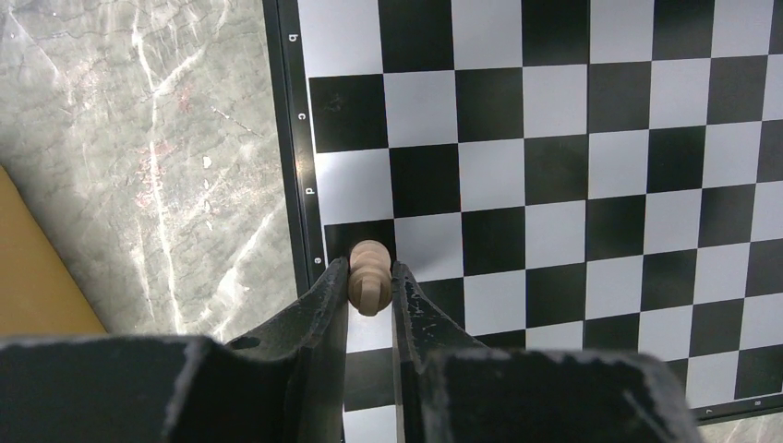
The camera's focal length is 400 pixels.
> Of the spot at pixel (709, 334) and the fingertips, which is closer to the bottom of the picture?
The spot at pixel (709, 334).
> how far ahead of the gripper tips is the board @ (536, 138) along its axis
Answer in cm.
6.7
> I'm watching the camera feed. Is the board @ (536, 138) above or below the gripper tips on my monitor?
Above.
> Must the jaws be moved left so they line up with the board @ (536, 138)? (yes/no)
No.
